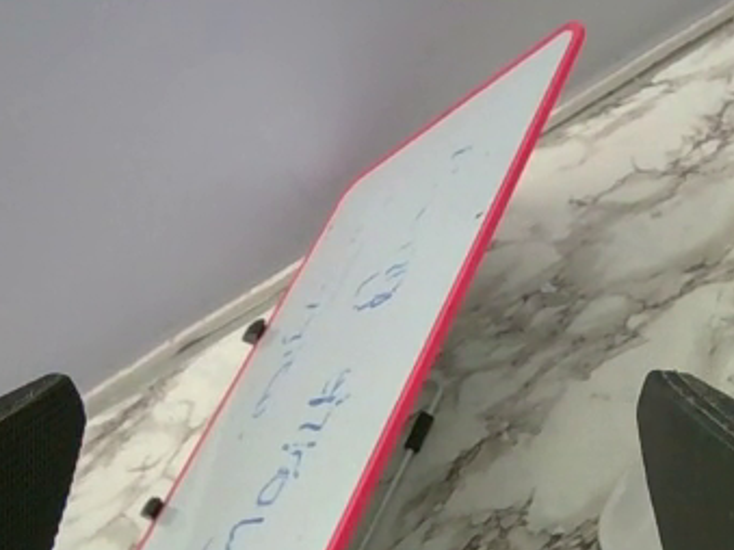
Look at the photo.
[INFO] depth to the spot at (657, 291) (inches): 23
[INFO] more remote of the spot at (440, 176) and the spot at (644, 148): spot at (644, 148)
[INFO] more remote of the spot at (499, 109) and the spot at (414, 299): spot at (499, 109)
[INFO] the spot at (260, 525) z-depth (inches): 18
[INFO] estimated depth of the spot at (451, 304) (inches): 16
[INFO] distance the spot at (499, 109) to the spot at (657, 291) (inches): 7
